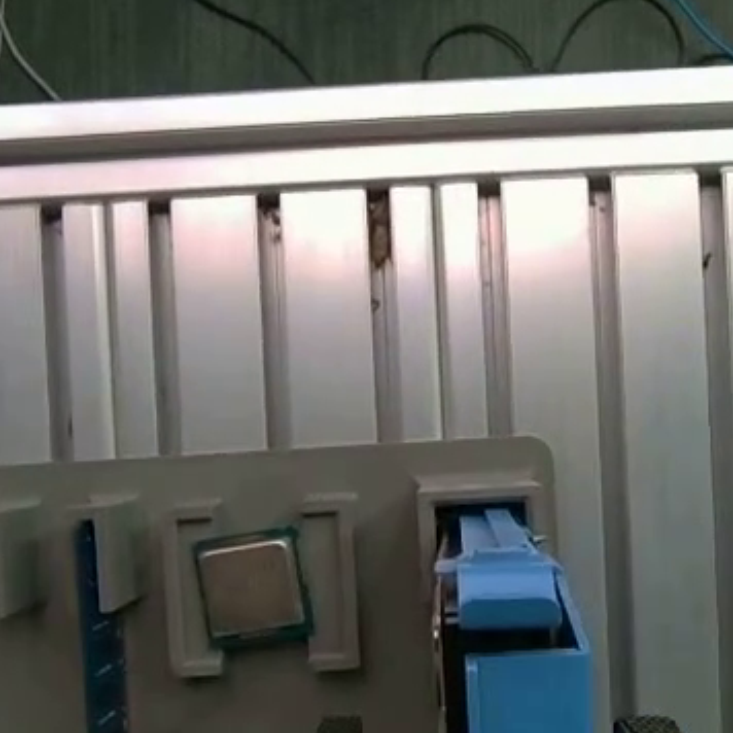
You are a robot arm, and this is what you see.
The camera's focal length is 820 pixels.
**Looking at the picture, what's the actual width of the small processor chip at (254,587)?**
3.6 cm

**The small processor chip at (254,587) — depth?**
27.5 cm

